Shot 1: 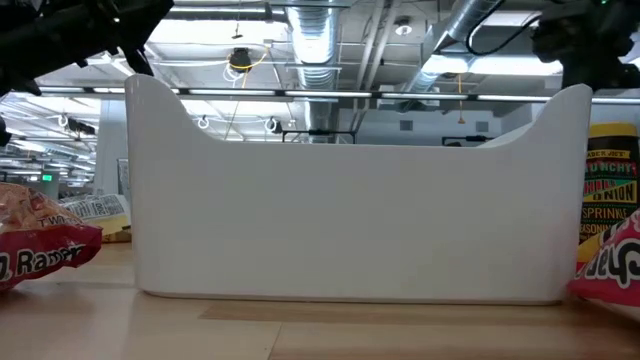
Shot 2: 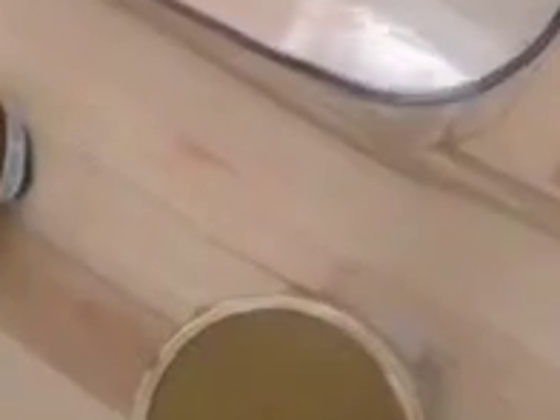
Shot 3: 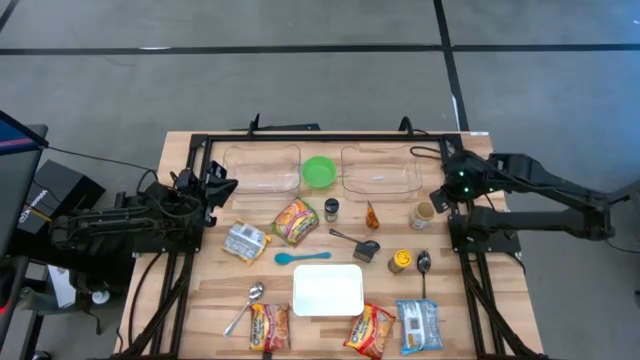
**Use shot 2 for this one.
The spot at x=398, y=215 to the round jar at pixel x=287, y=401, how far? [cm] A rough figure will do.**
Roughly 12 cm

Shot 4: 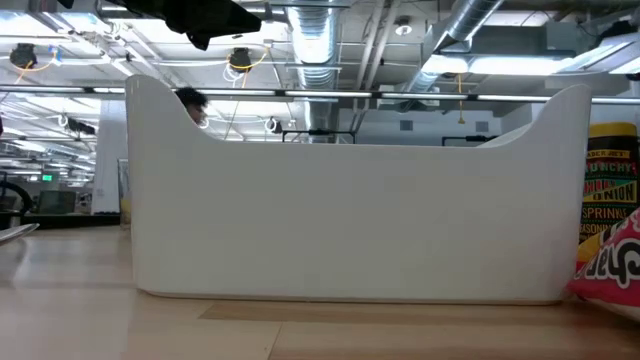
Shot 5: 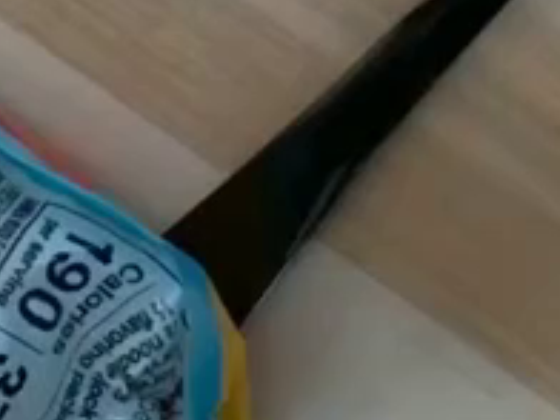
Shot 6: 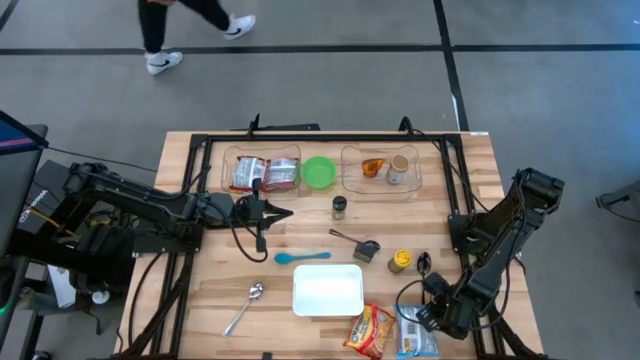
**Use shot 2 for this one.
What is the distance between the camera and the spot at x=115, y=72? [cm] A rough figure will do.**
Roughly 31 cm

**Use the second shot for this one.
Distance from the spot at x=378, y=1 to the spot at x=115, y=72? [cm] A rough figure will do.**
Roughly 9 cm

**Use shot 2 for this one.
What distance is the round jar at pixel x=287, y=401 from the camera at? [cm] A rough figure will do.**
Roughly 18 cm

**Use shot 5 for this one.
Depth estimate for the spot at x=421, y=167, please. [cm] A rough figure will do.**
Roughly 11 cm

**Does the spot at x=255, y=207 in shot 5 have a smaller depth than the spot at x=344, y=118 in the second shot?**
Yes

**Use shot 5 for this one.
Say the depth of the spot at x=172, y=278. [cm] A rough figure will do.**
Roughly 10 cm

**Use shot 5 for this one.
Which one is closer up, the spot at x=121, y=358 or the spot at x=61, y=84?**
The spot at x=121, y=358

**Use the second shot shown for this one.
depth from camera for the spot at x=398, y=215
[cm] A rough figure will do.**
Roughly 29 cm

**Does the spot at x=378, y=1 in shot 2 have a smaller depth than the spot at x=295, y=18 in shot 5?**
No

